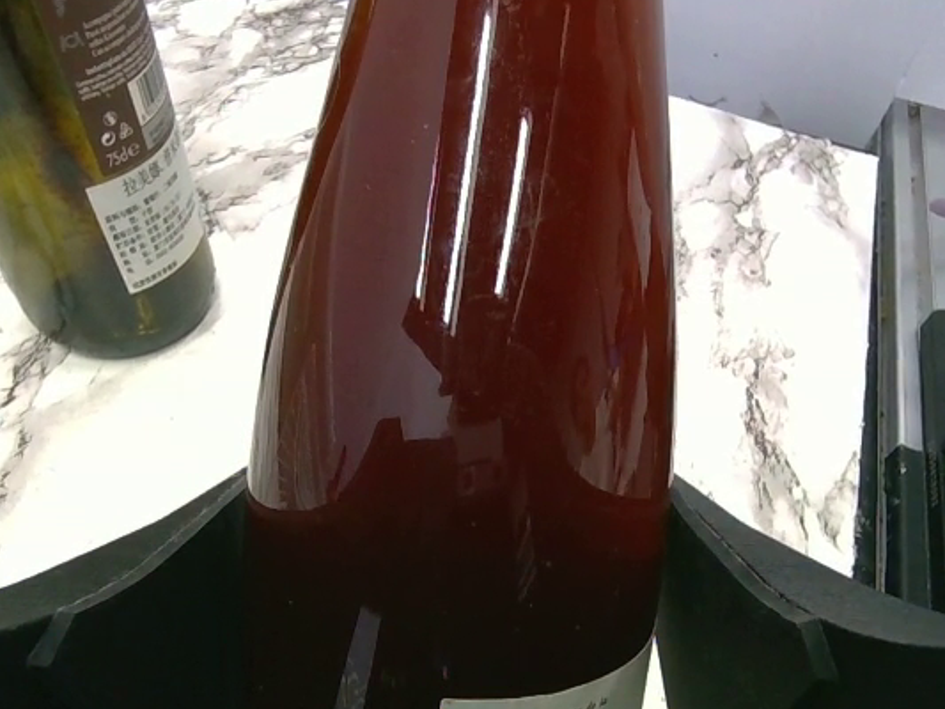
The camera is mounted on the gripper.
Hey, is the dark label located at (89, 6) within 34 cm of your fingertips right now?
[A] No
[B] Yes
B
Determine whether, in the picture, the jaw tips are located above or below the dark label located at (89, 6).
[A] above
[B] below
B
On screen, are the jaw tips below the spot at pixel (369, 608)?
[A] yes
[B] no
B
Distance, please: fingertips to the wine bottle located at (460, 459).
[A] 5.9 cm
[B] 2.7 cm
A
